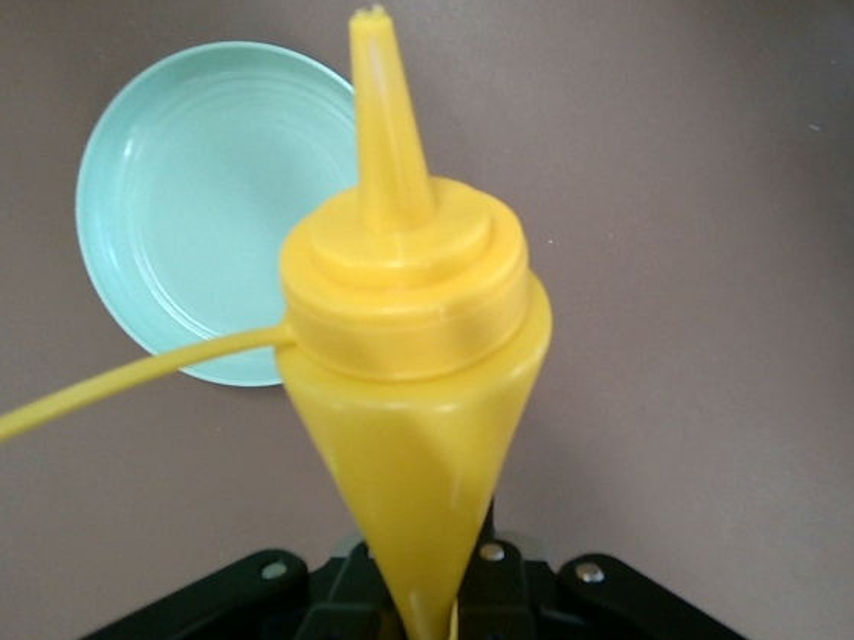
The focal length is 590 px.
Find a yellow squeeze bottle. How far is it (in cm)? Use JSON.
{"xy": [419, 307], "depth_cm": 7.8}
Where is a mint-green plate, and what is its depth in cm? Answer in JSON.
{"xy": [229, 139], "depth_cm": 35.8}
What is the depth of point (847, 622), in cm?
38.3
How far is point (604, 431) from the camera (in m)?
0.38
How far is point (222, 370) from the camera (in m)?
0.35
